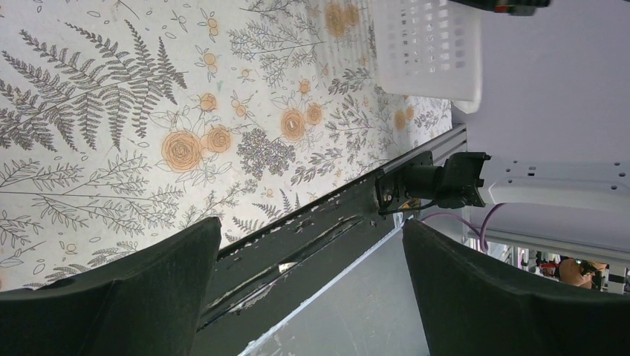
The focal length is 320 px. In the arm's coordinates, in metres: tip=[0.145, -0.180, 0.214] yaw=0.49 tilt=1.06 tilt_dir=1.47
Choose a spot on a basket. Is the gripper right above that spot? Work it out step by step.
Basket: pixel (427, 30)
Going straight down, the gripper lands at: (156, 191)
Offset right in the image ≈ 0.222 m
Offset up in the image ≈ 0.168 m
Image right, in the arm's axes = (cos(yaw), sin(yaw)) = (cos(0.49), sin(0.49)) = (0.882, 0.471)
Image up, in the arm's axes = (-sin(yaw), cos(yaw)) = (-0.471, 0.882)
Move = offset right · image right + offset up · image up = 0.222 · (0.882, 0.471) + 0.168 · (-0.471, 0.882) = (0.117, 0.253) m
Target = tip + move = (0.145, -0.180) + (0.117, 0.253) = (0.262, 0.073) m
Distance to move = √(0.117² + 0.253²) = 0.279 m
Lined up (within 0.02 m)? 0.279 ≥ 0.02, so no
